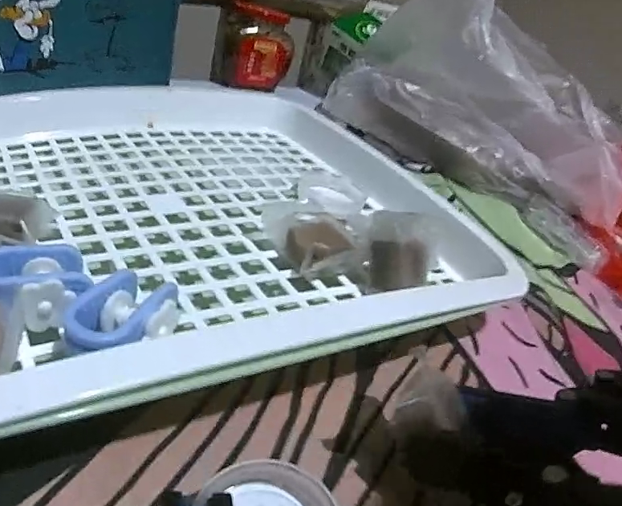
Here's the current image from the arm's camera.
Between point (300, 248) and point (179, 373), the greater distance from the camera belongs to point (300, 248).
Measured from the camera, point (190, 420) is 0.153 meters away.
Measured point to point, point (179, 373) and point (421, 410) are 0.074 meters apart.
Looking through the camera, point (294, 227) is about 0.226 meters away.
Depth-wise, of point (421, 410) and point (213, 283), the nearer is point (421, 410).
